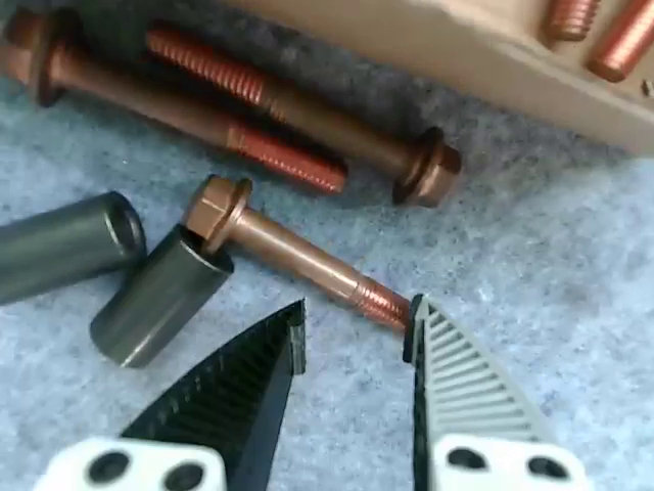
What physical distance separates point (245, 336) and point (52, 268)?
1.75 inches

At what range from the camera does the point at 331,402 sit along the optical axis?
13.6cm

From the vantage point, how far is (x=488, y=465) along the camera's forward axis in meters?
0.07

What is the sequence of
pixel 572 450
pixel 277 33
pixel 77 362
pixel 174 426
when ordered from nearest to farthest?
pixel 174 426 < pixel 277 33 < pixel 77 362 < pixel 572 450

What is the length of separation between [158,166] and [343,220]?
4.7 cm

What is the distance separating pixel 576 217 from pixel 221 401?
101mm

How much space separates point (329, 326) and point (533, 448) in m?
0.06

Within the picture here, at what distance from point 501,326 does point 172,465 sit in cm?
9.6

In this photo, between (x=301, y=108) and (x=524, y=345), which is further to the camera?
(x=524, y=345)

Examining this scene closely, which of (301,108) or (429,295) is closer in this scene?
(301,108)

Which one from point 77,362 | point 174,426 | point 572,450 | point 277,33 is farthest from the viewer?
point 572,450

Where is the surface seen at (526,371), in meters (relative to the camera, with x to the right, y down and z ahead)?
(0.060, 0.038, 0.138)

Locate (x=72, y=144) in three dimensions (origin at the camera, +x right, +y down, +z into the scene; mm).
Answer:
(-59, -23, 107)

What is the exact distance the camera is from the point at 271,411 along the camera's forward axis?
98mm

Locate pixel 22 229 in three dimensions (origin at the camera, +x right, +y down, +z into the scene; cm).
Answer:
(-6.5, -0.3, 9.9)

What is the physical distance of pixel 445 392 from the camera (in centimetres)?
9.2

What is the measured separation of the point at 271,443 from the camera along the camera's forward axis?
100 mm

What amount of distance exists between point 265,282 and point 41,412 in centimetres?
7.3

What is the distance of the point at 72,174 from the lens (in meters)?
0.11

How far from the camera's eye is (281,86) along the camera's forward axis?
0.330ft

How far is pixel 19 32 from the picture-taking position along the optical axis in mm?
86

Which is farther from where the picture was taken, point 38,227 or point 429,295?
point 429,295

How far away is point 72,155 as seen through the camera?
10.7cm
